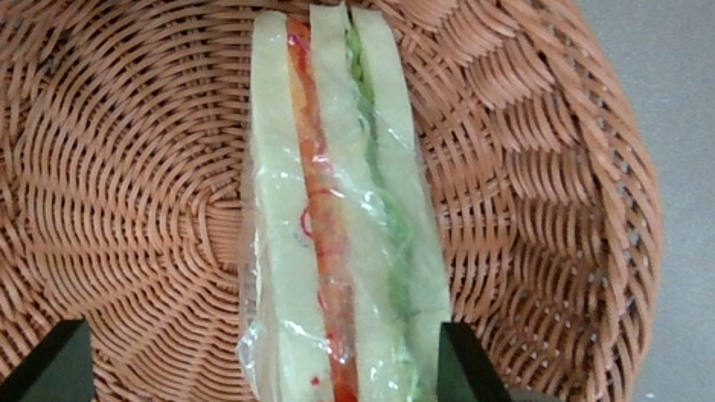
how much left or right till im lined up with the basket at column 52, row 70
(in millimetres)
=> It's 97 millimetres left.
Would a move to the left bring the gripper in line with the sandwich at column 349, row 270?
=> no
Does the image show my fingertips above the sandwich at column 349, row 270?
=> No.
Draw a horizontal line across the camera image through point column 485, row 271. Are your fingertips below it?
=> Yes.
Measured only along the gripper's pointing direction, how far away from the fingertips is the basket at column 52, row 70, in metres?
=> About 0.098 metres along the axis.
